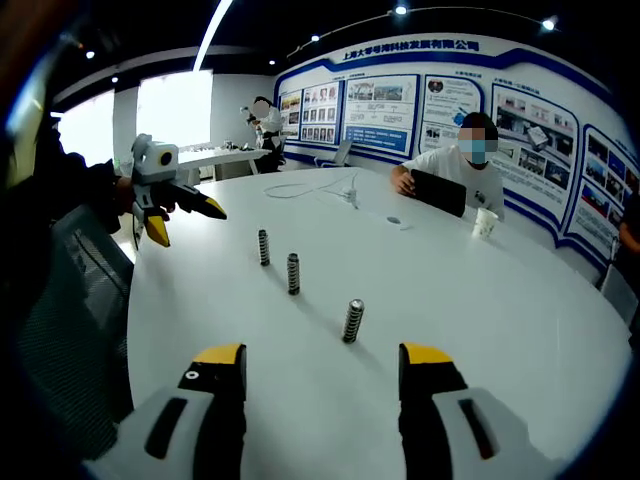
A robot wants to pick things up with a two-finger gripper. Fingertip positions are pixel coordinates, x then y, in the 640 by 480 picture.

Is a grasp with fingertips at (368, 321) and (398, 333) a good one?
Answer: No

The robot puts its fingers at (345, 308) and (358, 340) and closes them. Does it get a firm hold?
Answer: Yes

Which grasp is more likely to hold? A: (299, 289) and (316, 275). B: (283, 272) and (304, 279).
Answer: B

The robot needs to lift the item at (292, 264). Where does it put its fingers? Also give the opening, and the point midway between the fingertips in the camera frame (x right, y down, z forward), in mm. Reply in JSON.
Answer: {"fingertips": [[280, 275], [307, 275]], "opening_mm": 35, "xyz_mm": [-39, 37, 268]}

